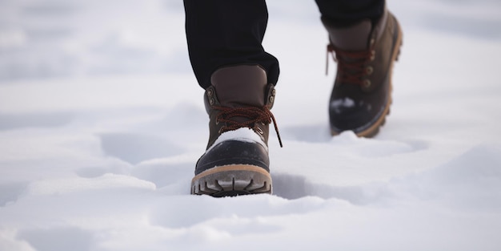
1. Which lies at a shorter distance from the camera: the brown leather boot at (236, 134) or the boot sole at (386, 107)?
the brown leather boot
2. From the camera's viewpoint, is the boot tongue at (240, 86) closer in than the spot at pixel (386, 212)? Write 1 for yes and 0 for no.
0
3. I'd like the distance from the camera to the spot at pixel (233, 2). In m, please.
1.21m
